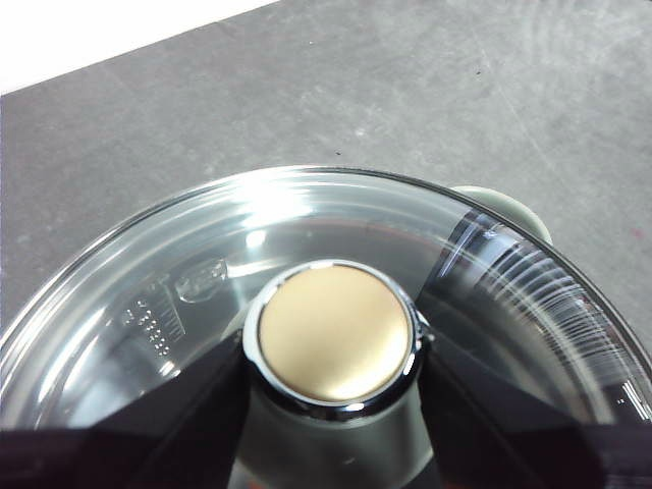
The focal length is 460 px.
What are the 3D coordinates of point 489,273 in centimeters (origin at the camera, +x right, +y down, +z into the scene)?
(6.4, 1.2, 19.1)

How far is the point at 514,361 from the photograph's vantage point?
7.34 inches

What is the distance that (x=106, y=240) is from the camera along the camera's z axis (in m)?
0.19

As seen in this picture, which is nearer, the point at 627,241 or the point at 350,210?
the point at 350,210

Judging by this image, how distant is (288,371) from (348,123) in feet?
1.35

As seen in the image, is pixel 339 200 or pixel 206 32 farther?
pixel 206 32

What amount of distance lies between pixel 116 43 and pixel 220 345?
1.788 feet

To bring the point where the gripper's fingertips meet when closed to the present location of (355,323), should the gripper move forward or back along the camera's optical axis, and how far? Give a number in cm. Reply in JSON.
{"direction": "back", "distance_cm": 2.8}

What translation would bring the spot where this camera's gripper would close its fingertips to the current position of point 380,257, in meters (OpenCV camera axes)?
(0.021, -0.022, 0.068)

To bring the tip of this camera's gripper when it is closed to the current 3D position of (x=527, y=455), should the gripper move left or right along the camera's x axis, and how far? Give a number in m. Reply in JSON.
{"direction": "right", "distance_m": 0.029}

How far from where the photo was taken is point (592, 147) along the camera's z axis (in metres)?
0.47

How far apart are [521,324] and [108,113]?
1.481 feet

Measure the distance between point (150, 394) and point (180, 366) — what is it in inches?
4.13

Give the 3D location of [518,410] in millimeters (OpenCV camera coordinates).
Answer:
(33, 30, 84)

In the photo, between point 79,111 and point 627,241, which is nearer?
point 627,241

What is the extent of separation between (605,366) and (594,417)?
0.061ft

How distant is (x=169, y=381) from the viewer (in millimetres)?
96

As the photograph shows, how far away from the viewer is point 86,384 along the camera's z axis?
0.18 meters

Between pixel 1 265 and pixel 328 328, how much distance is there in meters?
0.37

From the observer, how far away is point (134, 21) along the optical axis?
1.763ft

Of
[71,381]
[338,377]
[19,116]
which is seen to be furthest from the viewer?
[19,116]

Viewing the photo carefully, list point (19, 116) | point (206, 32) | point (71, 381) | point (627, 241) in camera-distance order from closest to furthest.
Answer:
point (71, 381)
point (627, 241)
point (19, 116)
point (206, 32)

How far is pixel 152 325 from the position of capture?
0.19m

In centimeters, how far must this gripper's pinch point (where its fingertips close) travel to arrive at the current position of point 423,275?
7.8

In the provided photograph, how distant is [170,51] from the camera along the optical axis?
21.68 inches

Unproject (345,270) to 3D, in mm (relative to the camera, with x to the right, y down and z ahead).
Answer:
(3, 6, 115)

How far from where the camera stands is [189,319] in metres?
0.19
